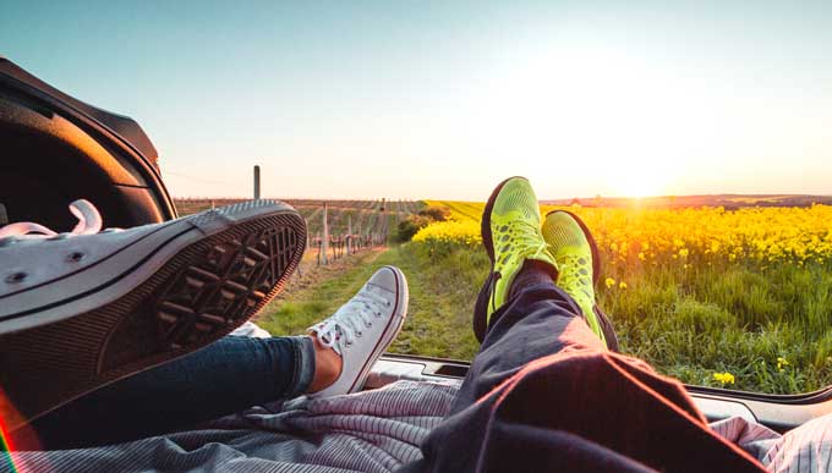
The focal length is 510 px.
Which one is farther, camera-wise: the neon yellow sneaker at [508, 245] or the point at [36, 203]?
neon yellow sneaker at [508, 245]
What's the camera's distance to the white converse sneaker at [364, 329]? Report lengths in inches. Just the number.
26.4
Estimate how far the neon yellow sneaker at [508, 245] lies from the white converse sneaker at [364, 329] in the physical scene. Report lengths in inches. Just the number.
10.9
Would you say the point at [236, 399] is behind the point at [92, 259], depth-wise, from the camera's view? Answer yes or no.
Yes.
For this image, determine the depth of the point at [138, 389]. Report lengths in inches. Just the number.
17.8
